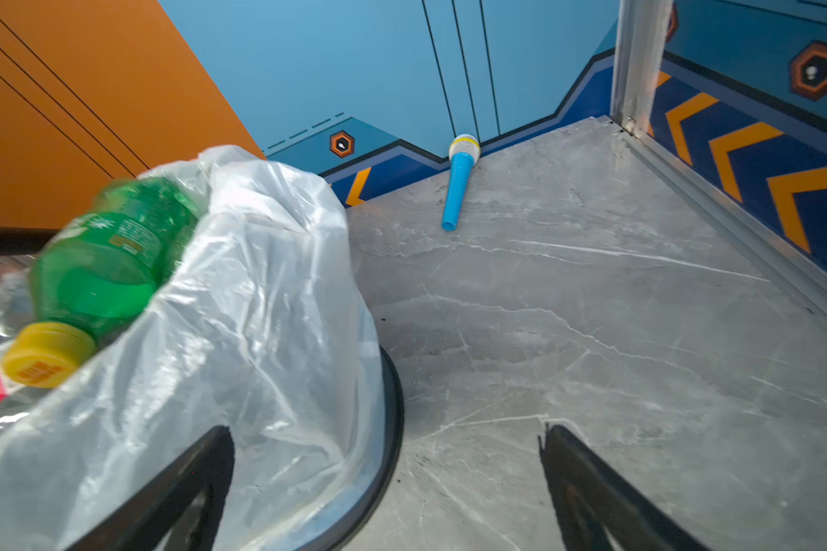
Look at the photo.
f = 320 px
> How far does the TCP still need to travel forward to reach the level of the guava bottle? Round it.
11 cm.
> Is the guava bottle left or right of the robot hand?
Left.
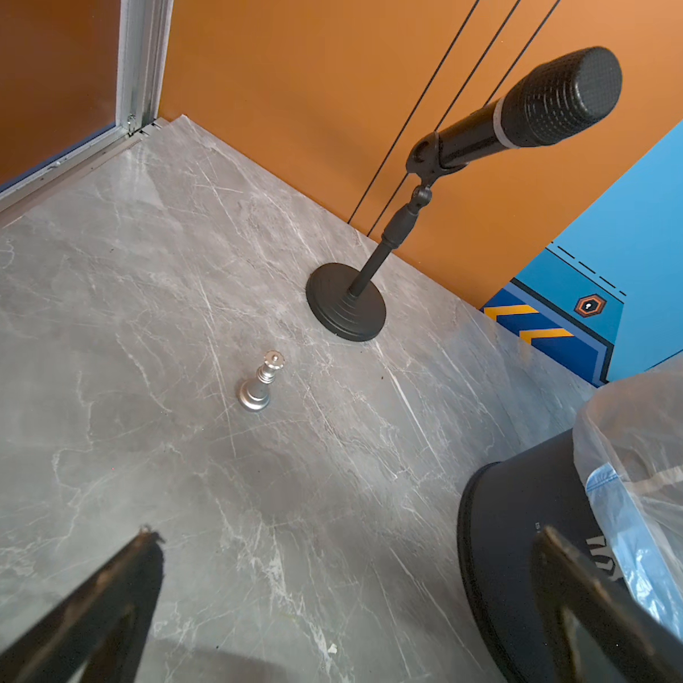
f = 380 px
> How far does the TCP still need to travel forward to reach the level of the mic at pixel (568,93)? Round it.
19 cm.
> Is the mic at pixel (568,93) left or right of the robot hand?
Right.
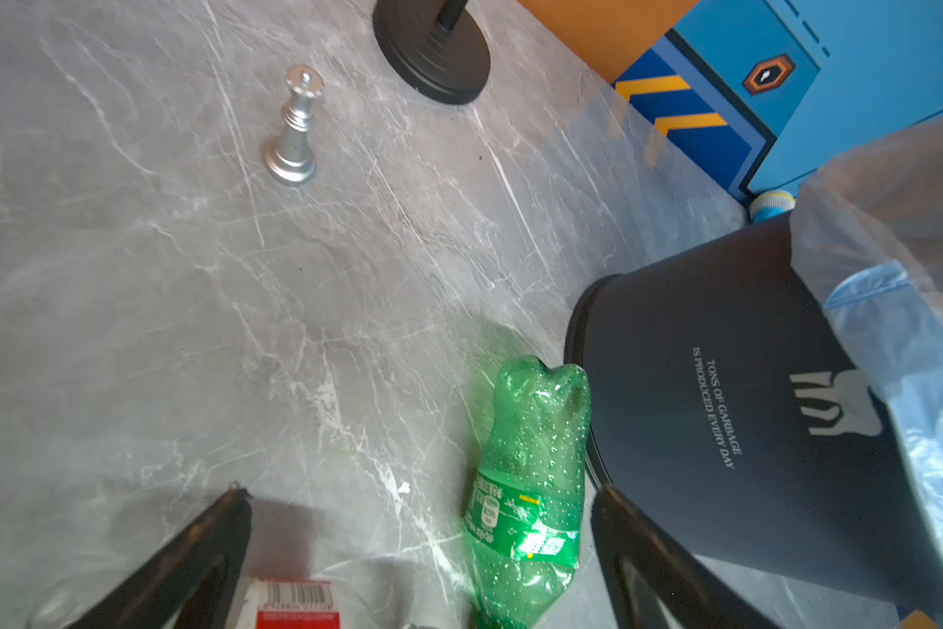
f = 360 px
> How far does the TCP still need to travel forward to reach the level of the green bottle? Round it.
6 cm.
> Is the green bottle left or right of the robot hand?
Right.
